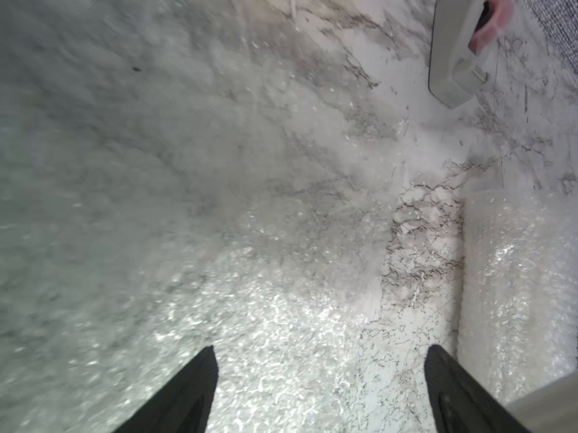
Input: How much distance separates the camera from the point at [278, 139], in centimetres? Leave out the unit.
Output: 18.5
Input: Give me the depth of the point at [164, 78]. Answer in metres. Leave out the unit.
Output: 0.156
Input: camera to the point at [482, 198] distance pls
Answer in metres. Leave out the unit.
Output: 0.248
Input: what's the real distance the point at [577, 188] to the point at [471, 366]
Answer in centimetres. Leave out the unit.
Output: 51.3
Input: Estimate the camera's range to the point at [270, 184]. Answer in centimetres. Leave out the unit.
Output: 18.2
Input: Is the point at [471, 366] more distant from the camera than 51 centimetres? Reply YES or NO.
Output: NO
